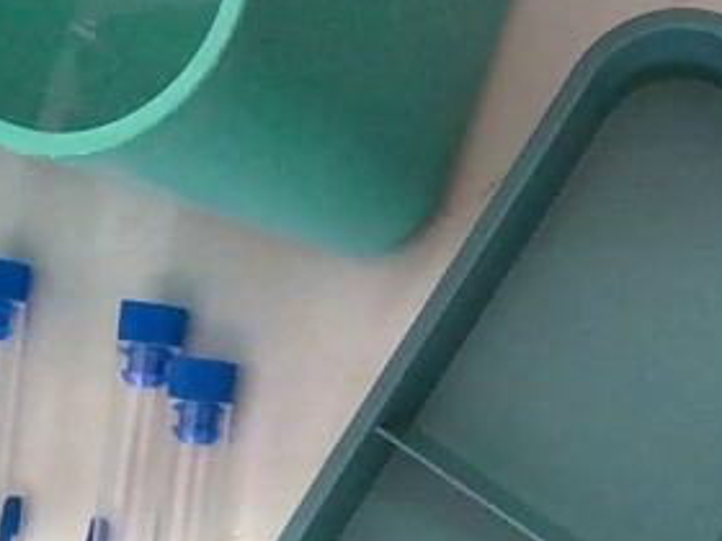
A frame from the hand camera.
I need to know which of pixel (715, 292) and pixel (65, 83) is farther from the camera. Pixel (65, 83)
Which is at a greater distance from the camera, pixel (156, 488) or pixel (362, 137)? Pixel (156, 488)
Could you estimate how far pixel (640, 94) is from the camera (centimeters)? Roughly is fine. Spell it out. Twenty-three centimetres
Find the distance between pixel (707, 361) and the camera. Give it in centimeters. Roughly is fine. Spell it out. Twenty-one centimetres
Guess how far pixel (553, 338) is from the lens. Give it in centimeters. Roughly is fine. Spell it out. Twenty-three centimetres
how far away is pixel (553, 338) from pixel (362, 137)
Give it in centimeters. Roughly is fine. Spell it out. Eight centimetres
